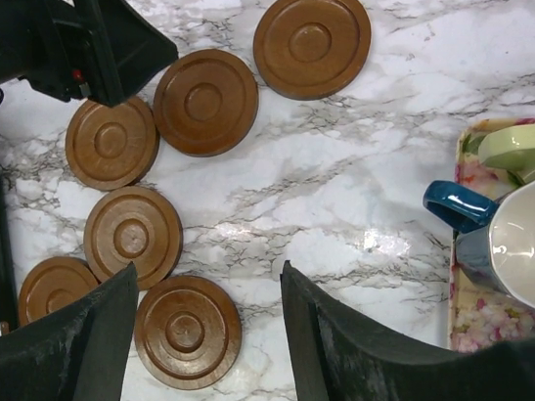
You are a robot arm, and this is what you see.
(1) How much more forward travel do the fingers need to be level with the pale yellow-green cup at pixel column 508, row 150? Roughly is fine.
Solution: approximately 0.10m
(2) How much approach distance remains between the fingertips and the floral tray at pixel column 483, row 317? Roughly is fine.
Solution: approximately 0.06m
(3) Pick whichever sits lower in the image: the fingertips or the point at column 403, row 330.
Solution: the point at column 403, row 330
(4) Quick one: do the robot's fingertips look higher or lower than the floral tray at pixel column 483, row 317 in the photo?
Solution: higher
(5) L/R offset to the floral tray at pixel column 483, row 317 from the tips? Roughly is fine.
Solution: right 0.22m
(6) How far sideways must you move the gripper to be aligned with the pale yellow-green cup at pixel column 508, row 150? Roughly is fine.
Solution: right 0.18m
